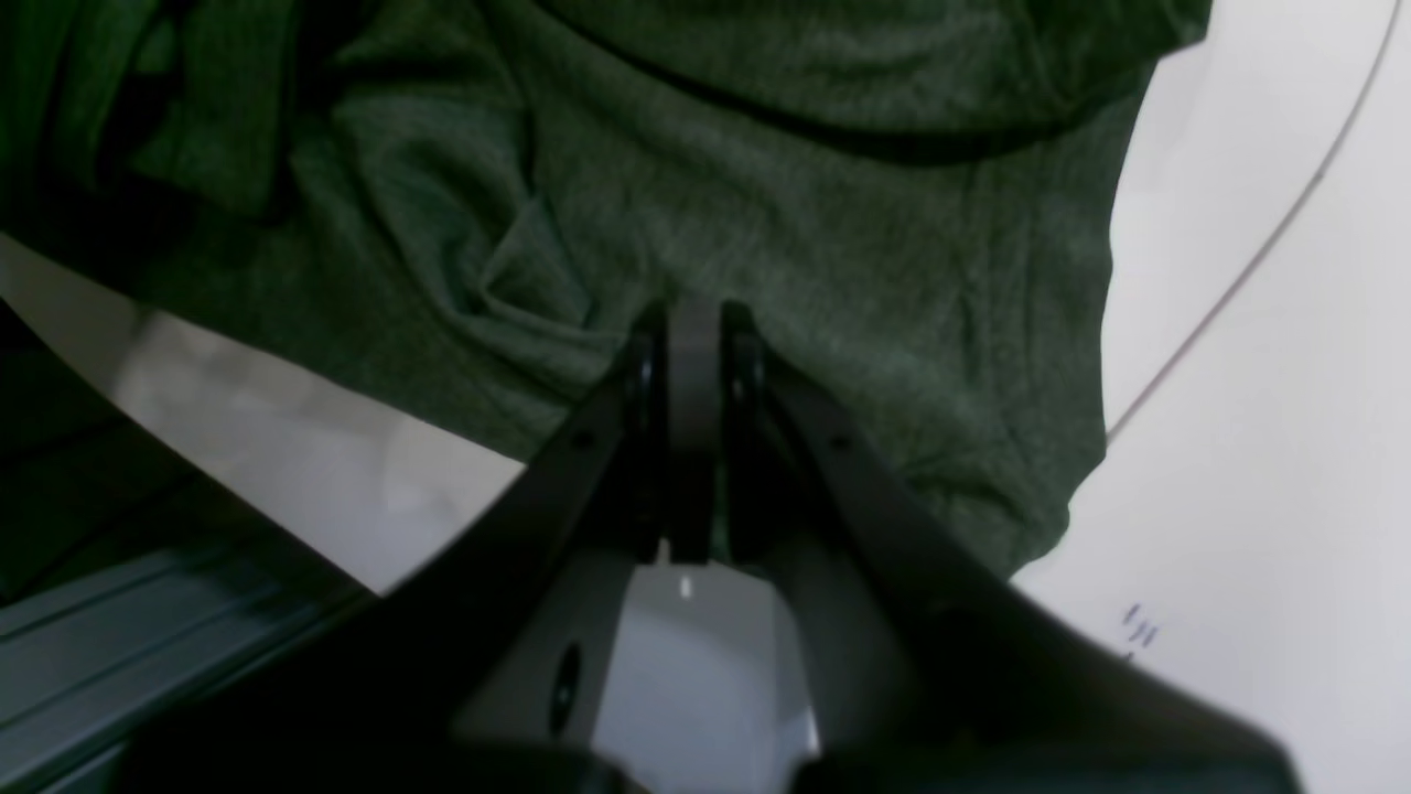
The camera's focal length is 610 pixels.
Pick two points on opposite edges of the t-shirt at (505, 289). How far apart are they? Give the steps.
Real size ≈ 26.6 cm
Opposite edges: (116, 289), (1107, 289)
Size in the image = 1107 - 116 = 991 px
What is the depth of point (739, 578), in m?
0.16
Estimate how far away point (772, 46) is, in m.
0.14
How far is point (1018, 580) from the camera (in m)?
0.15
